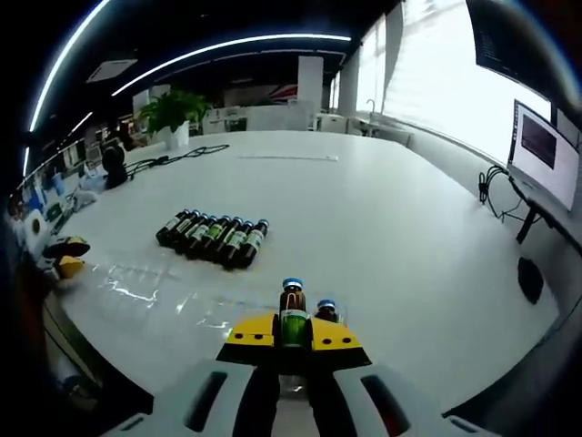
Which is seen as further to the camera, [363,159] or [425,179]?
[363,159]

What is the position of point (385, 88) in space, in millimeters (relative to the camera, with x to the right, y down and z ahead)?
(1185, -1880, 1988)

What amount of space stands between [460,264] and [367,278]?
6.05 inches

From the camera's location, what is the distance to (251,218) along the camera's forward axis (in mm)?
275

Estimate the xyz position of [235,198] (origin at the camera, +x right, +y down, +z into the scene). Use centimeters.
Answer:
(-11.3, -4.4, 32.5)

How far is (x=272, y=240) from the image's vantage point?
0.771 ft

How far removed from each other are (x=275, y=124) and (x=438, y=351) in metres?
1.56

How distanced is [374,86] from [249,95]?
12.541 ft

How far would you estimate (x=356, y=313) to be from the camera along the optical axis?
15.4 centimetres

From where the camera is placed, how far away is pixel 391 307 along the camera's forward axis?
0.514ft

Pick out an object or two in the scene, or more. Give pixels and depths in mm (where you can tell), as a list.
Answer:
- plant [173,114]: 634 mm
- clear box [150,284]
- upright brown medicine bottle [292,312]: 103 mm

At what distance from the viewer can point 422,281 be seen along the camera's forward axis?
17.9 centimetres

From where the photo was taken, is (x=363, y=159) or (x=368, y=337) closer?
(x=368, y=337)

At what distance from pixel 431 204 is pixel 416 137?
1.48 meters

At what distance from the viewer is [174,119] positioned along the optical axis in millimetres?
656

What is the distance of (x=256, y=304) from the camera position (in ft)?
0.53

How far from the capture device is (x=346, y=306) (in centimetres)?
16.1

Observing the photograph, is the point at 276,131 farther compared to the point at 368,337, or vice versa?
the point at 276,131
